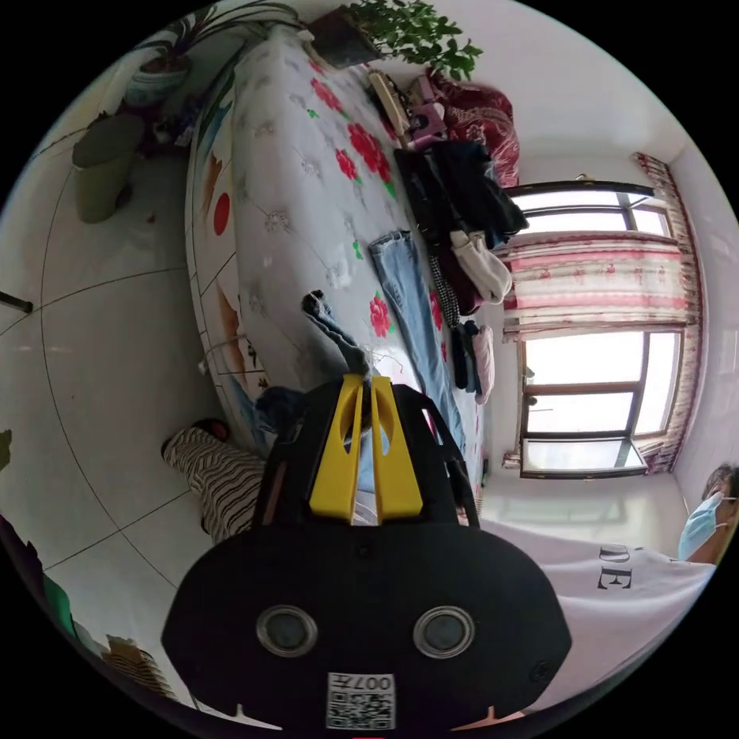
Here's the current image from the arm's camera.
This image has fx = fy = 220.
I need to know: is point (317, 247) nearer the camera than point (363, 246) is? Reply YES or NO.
YES.
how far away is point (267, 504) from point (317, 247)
29.5cm.
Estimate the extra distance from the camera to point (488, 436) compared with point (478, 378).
133.0cm.
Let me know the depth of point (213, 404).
76.4cm.
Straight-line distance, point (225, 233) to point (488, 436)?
260.1cm.
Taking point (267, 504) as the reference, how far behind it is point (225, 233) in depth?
26.3cm.
